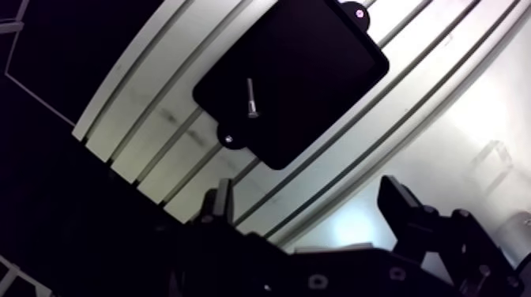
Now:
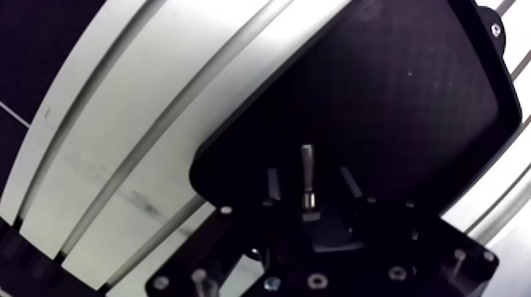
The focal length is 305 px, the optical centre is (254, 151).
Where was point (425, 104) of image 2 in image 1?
[315, 58]
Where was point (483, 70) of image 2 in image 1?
[355, 38]
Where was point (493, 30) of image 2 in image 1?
[357, 14]
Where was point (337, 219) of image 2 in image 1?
[270, 122]
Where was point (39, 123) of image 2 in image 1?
[112, 74]
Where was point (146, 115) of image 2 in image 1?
[173, 67]
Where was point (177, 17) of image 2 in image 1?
[188, 21]
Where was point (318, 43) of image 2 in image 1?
[252, 30]
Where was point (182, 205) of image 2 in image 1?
[189, 115]
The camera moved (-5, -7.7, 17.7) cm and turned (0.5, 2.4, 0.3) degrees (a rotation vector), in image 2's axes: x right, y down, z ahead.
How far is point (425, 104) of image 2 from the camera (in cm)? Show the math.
Same point in image 1: (315, 58)
Lens distortion: too large to triangulate
Depth by eye ~ 16.8 cm
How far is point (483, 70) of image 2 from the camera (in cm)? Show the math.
Same point in image 1: (355, 38)
Lens distortion: too large to triangulate
Depth by eye ~ 15.8 cm
